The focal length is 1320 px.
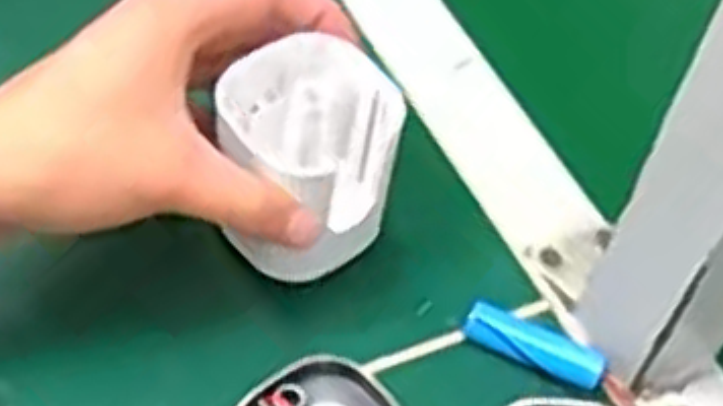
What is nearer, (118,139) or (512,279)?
(118,139)

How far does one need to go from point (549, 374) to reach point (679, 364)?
0.046 m

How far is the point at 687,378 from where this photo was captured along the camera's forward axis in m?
0.470

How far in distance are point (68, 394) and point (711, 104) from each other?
22.3 cm

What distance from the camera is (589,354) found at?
1.516 feet

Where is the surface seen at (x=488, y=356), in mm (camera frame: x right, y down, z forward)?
(45, 54, 467)

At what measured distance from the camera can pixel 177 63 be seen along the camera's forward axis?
40.3cm

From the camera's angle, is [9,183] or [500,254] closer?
[9,183]

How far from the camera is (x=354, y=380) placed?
0.446 m

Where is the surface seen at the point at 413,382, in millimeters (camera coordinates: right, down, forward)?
(18, 63, 459)

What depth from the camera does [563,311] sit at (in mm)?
484

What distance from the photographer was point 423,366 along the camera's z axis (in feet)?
1.518

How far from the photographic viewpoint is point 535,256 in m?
0.500

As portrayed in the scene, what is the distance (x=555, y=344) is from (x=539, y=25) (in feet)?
2.033

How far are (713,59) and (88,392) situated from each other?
222 millimetres

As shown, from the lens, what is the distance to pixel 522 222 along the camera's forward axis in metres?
0.507

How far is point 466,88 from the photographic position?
548mm

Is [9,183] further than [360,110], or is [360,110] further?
[360,110]

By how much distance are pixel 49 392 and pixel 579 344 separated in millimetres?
184

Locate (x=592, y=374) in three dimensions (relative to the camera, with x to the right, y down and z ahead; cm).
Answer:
(7.9, 5.9, 45.8)

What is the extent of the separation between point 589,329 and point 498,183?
0.073 metres

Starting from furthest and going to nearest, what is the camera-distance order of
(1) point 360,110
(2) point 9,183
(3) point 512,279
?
(3) point 512,279, (1) point 360,110, (2) point 9,183

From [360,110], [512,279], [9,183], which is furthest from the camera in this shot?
[512,279]
